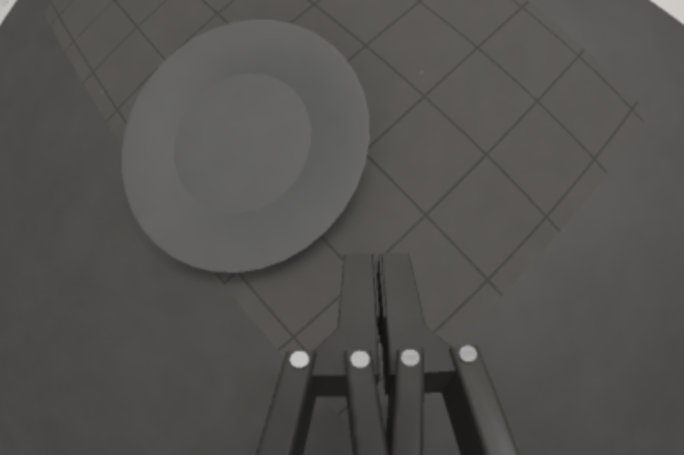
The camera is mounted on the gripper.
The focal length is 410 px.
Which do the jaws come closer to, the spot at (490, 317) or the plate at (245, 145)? the spot at (490, 317)
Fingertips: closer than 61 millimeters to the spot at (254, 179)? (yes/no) no
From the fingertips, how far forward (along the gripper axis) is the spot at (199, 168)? 129 millimeters
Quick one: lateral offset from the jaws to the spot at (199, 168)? 106 millimeters to the left
